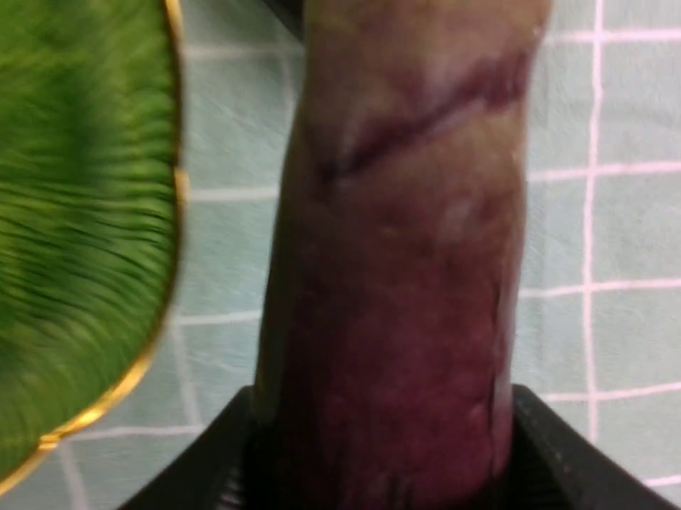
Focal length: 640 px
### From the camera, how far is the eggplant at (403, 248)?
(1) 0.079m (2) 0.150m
1

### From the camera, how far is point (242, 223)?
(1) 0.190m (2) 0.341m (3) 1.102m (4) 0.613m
1

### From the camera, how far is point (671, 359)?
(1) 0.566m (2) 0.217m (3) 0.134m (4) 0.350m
2

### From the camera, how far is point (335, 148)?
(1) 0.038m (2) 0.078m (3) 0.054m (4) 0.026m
2

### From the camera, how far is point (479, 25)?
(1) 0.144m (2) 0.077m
2

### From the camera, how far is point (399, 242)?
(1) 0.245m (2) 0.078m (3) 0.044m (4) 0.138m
2

